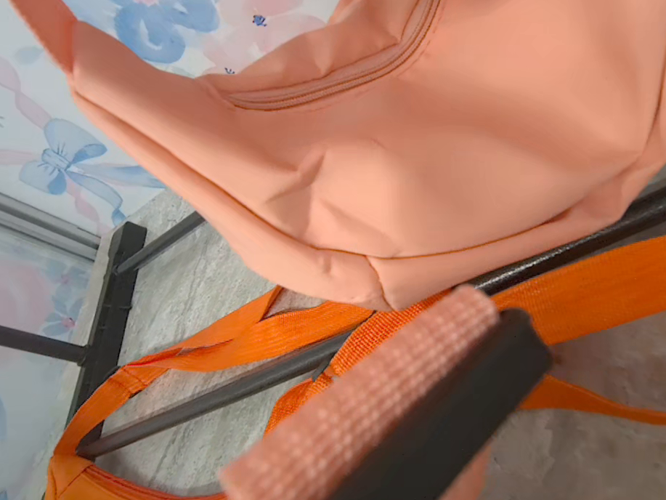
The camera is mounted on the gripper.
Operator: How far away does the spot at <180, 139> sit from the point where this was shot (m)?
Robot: 0.145 m.
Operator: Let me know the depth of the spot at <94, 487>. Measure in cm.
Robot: 43.1 cm.
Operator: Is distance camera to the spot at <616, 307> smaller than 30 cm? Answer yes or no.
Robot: Yes.
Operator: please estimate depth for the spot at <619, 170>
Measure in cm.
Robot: 16.7 cm.
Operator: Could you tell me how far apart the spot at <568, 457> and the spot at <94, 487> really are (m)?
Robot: 0.383 m.
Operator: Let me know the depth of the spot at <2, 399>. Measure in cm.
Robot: 67.0 cm.
